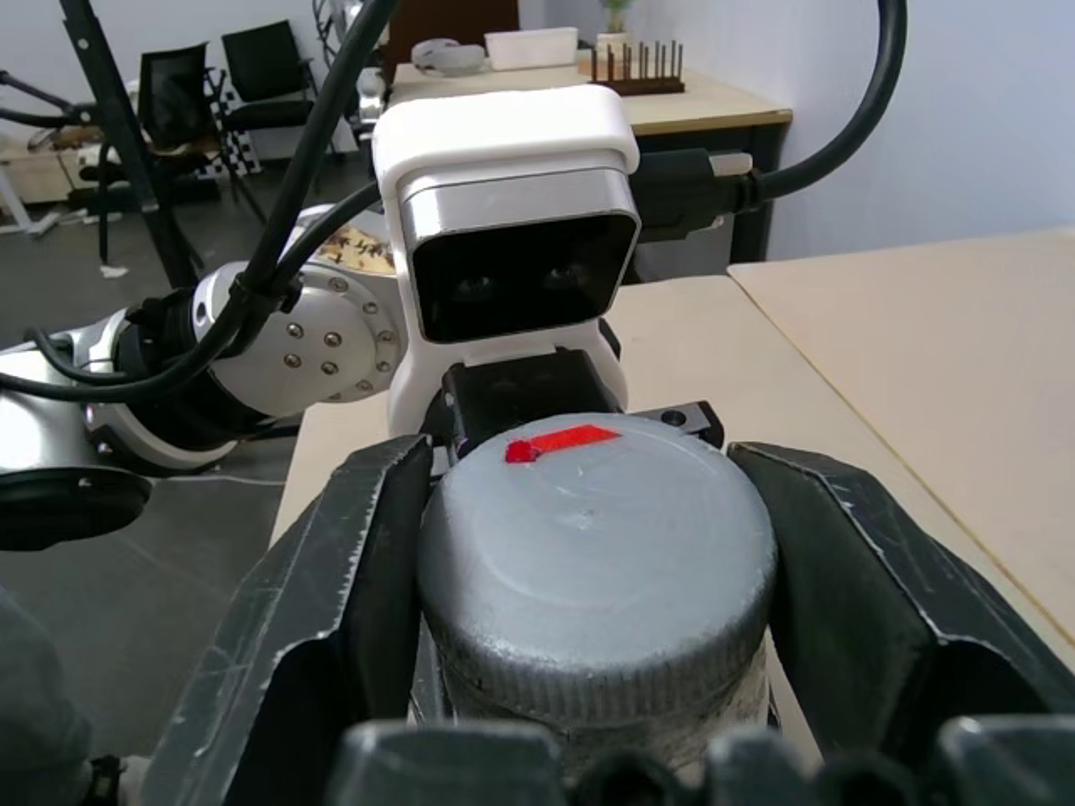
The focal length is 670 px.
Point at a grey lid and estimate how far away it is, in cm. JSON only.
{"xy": [597, 546], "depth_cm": 8.1}
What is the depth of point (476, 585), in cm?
7.8
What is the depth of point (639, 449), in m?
0.10
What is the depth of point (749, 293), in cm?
62.4
